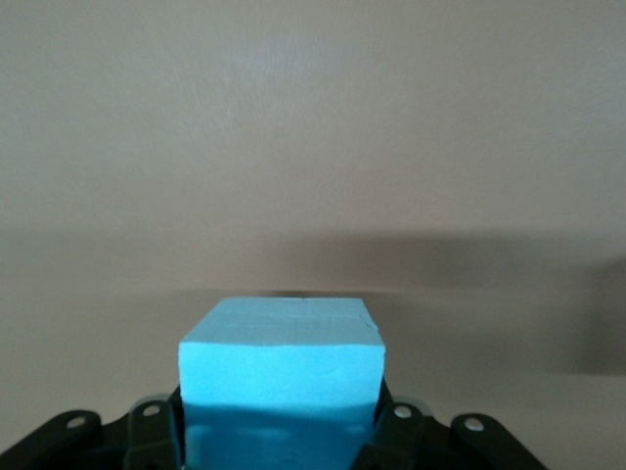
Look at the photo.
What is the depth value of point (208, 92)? 20.3 centimetres
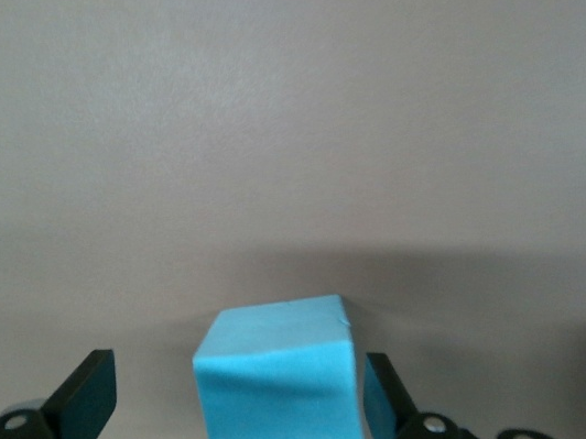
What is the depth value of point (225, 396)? 17.1 centimetres
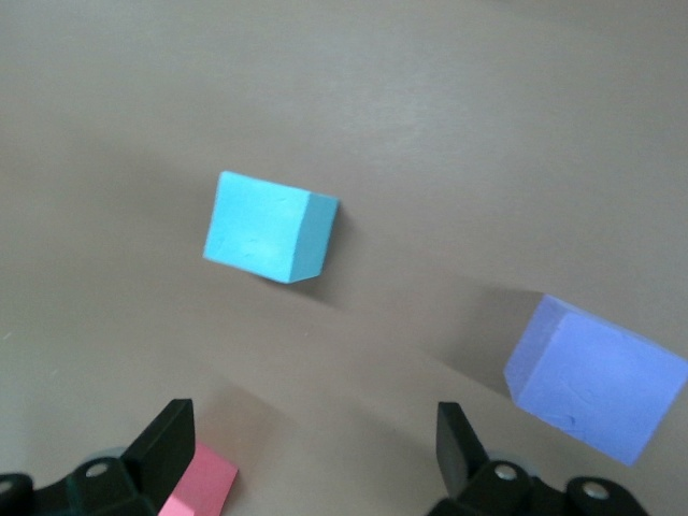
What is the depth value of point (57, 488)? 10.4 centimetres
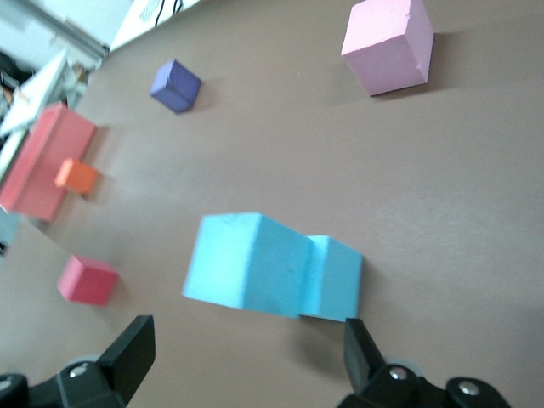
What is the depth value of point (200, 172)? 50.8 centimetres
